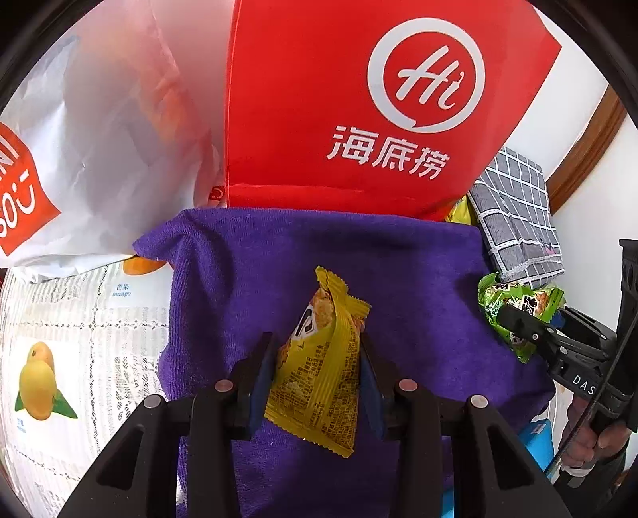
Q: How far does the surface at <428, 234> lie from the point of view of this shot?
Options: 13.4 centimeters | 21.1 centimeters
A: 21.1 centimeters
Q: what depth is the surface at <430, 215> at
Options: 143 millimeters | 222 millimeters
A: 222 millimeters
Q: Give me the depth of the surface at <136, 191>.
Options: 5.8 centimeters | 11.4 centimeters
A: 11.4 centimeters
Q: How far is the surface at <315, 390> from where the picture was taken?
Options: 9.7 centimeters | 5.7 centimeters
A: 9.7 centimeters
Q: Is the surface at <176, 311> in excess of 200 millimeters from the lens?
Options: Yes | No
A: No
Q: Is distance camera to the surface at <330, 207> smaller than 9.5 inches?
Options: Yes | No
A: Yes
